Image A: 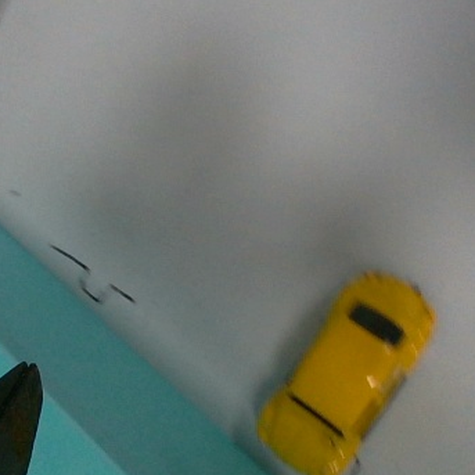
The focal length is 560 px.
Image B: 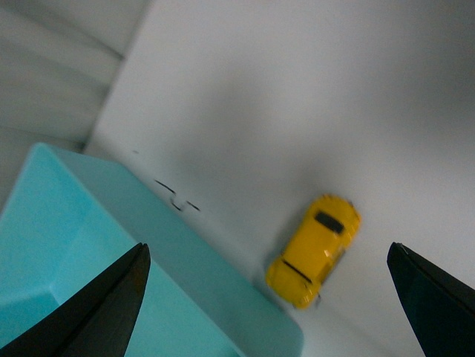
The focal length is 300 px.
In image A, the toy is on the right.
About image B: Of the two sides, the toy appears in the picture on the right.
